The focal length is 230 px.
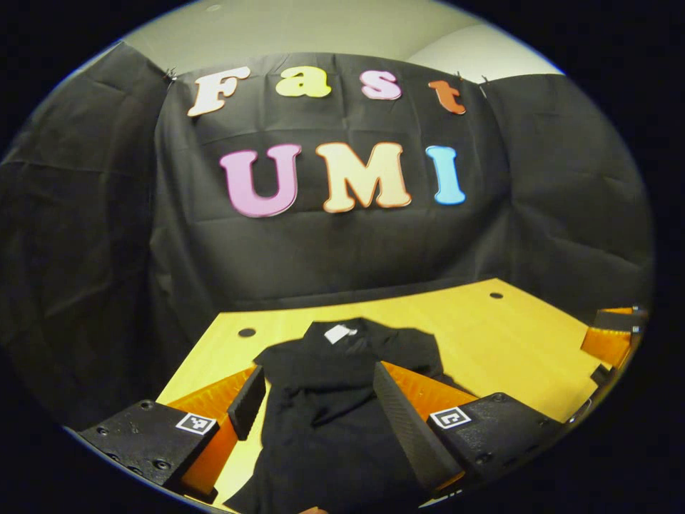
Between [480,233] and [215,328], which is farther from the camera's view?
[480,233]

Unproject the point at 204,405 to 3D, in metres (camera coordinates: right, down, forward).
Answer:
(-0.062, 0.080, 0.069)

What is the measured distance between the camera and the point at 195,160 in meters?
0.67

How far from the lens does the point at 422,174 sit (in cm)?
80.4

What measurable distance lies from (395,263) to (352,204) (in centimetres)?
30.3

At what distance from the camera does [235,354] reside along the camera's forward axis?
0.43 m

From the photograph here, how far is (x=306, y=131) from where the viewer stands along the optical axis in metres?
0.71

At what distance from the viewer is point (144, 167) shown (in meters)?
0.55

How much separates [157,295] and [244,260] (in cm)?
40.5

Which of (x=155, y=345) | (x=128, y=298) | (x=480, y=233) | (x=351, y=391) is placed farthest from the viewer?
(x=480, y=233)

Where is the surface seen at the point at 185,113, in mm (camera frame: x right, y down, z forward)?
(-636, -708, 595)

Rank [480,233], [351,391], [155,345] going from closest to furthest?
[351,391]
[155,345]
[480,233]

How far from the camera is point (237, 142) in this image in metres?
0.68

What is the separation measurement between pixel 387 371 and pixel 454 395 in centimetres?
5.0

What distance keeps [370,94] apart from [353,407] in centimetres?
110.6

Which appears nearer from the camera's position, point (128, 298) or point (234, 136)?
point (128, 298)

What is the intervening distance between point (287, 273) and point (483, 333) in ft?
2.22

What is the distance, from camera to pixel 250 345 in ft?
1.54

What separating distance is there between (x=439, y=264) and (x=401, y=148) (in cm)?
55.2

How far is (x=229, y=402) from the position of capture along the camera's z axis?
78mm

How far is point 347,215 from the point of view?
31.36 inches

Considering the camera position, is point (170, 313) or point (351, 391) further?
point (170, 313)

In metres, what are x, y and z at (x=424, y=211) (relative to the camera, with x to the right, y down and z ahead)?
(0.325, -0.200, 0.837)
